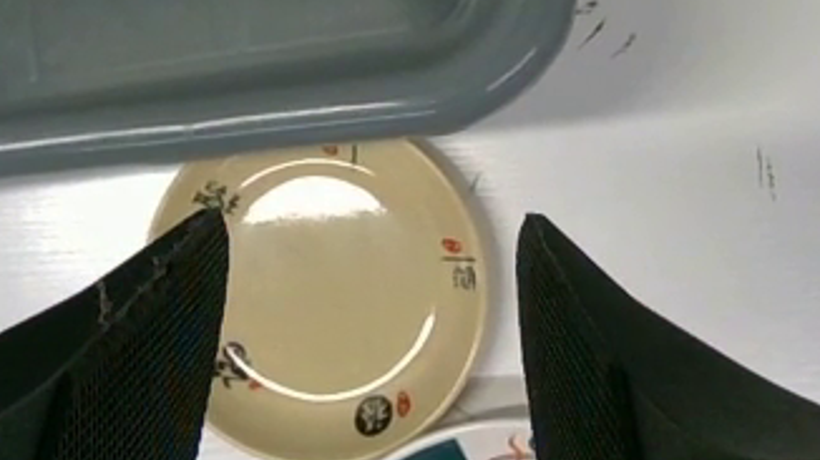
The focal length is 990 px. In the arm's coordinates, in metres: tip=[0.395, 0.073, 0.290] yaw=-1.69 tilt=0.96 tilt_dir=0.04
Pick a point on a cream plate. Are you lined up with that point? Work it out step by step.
Cream plate: at (353, 323)
Spot straight below the gripper: (538, 199)
Offset right in the picture ≈ -0.079 m
Offset up in the picture ≈ -0.054 m
Picture right, in the arm's axes = (cos(yaw), sin(yaw)) = (cos(-1.69), sin(-1.69)) = (-0.119, -0.993)
Picture up, in the arm's axes = (-sin(yaw), cos(yaw)) = (0.993, -0.119)
Move = offset right × picture right + offset up × picture up = -0.079 × (-0.119, -0.993) + (-0.054) × (0.993, -0.119) = (-0.044, 0.085) m
Target = tip + move = (0.395, 0.073) + (-0.044, 0.085) = (0.351, 0.158) m
Distance to move = √((-0.044)² + 0.085²) = 0.096 m
Lined up (within 0.02 m)? 0.096 ≥ 0.02, so no
